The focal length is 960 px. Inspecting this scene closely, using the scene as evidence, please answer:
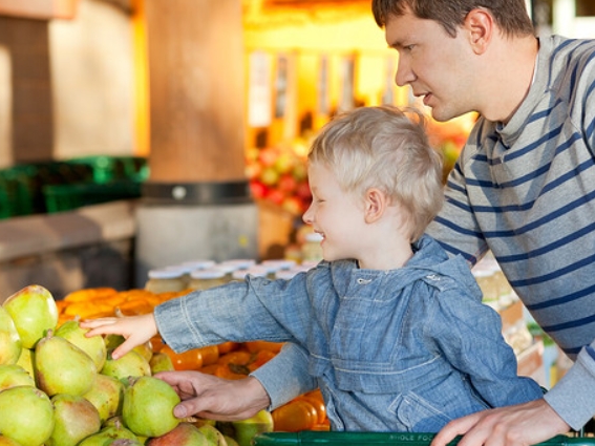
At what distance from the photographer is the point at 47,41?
11069 millimetres

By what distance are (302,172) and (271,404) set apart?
656 cm

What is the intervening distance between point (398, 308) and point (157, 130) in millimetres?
4373

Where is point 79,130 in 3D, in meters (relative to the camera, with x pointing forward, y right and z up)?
(11.86, -2.69, 1.14)

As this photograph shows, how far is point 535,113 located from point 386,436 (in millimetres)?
831

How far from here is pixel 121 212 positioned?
20.3ft

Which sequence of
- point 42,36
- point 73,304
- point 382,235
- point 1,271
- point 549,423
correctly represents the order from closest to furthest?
point 549,423 → point 382,235 → point 73,304 → point 1,271 → point 42,36

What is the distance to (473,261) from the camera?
2328 millimetres

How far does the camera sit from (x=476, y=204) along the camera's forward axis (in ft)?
7.38

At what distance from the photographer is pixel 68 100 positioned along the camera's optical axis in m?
11.6

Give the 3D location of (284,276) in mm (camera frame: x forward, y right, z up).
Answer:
(3403, -45, -189)

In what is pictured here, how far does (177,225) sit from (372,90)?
5133 mm

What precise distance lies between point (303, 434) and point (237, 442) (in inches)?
32.7

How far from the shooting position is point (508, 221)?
2.15 metres

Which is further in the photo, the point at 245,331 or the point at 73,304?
the point at 73,304

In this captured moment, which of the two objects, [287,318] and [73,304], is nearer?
[287,318]

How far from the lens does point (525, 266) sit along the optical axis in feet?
6.89

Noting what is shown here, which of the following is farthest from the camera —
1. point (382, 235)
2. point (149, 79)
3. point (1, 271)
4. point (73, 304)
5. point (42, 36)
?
point (42, 36)

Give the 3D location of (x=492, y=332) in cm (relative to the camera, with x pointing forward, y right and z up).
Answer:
(172, 35, -20)

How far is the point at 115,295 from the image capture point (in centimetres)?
313

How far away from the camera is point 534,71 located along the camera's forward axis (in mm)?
2013

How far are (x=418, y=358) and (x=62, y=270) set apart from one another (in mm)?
3946

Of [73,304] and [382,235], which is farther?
[73,304]
